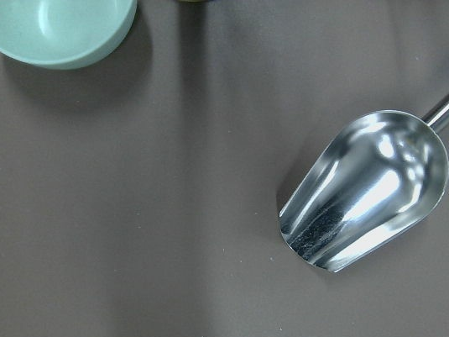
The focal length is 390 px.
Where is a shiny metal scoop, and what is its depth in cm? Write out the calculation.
Location: (365, 190)
Endpoints: (381, 111), (439, 200)
Apparent size = sqrt((439 - 381)^2 + (200 - 111)^2) = 106 px
Actual size ≈ 8.6 cm
Distance = focal length * actual size / apparent size = 390 * 8.6 / 106 = 31.6 cm
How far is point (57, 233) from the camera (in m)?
0.347
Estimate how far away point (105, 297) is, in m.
0.347
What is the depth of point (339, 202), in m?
0.334
